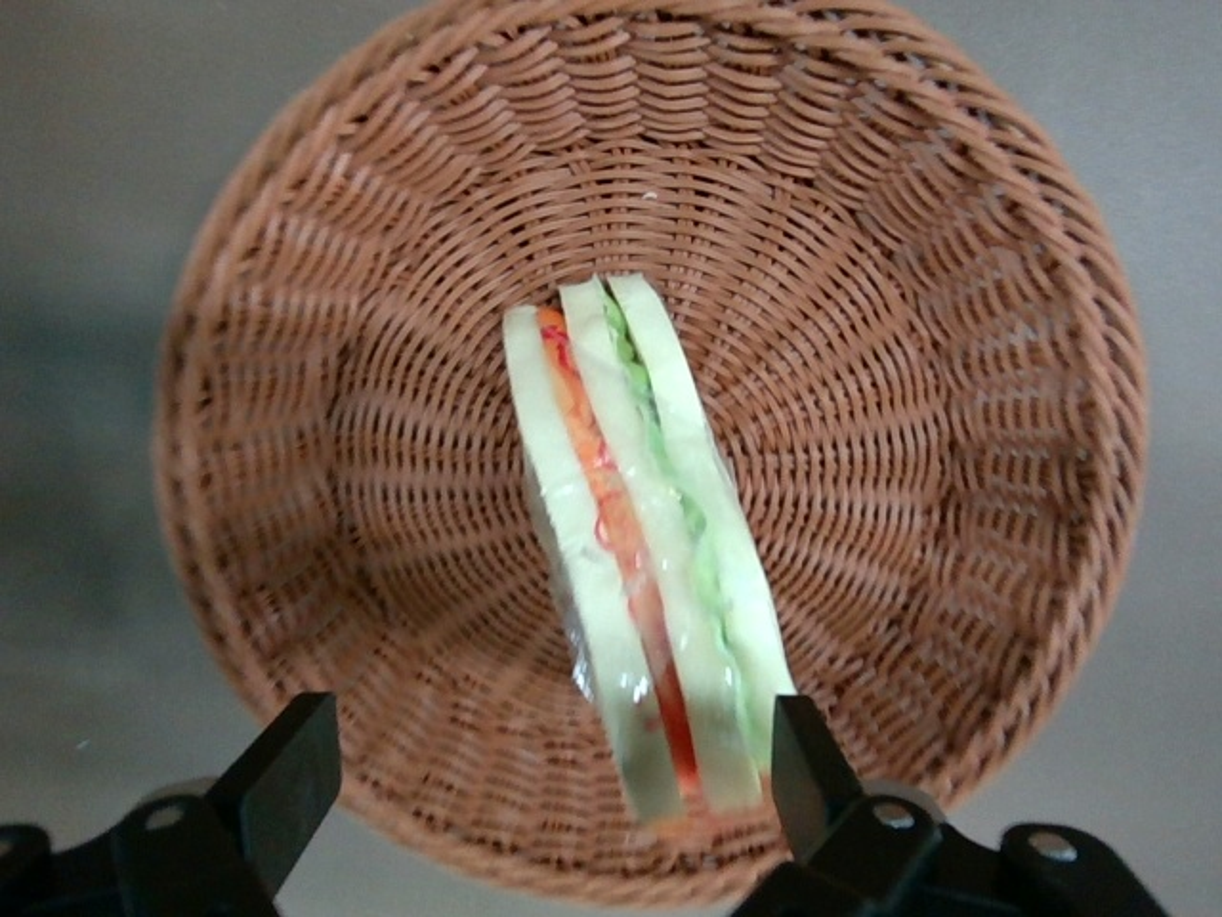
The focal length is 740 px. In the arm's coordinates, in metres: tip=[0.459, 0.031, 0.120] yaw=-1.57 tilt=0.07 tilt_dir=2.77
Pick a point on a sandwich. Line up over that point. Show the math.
Sandwich: pixel (646, 533)
Spot straight below the gripper: (571, 644)
Gap right in the picture ~ 0.020 m
Gap up in the picture ~ 0.030 m
Picture right, in the arm's axes = (cos(yaw), sin(yaw)) = (cos(-1.57), sin(-1.57)) = (0.001, -1.000)
Picture up, in the arm's axes = (-sin(yaw), cos(yaw)) = (1.000, 0.001)
Move = gap right * picture right + gap up * picture up = 0.020 * (0.001, -1.000) + 0.030 * (1.000, 0.001) = (0.030, -0.020) m
New position = tip + move = (0.459, 0.031) + (0.030, -0.020) = (0.489, 0.011) m
Distance to move = sqrt(0.030**2 + (-0.020)**2) = 0.036 m
Lined up to begin with (within 0.02 m)? 0.036 >= 0.02, so no
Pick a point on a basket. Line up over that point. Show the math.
Basket: pixel (881, 258)
Spot straight below the gripper: (571, 644)
Gap right in the picture ~ 0.098 m
Gap up in the picture ~ 0.099 m
Picture right, in the arm's axes = (cos(yaw), sin(yaw)) = (cos(-1.57), sin(-1.57)) = (0.001, -1.000)
Picture up, in the arm's axes = (-sin(yaw), cos(yaw)) = (1.000, 0.001)
Move = gap right * picture right + gap up * picture up = 0.098 * (0.001, -1.000) + 0.099 * (1.000, 0.001) = (0.099, -0.098) m
New position = tip + move = (0.459, 0.031) + (0.099, -0.098) = (0.558, -0.067) m
Distance to move = sqrt(0.099**2 + (-0.098)**2) = 0.139 m
Lined up to begin with (within 0.02 m)? 0.139 >= 0.02, so no
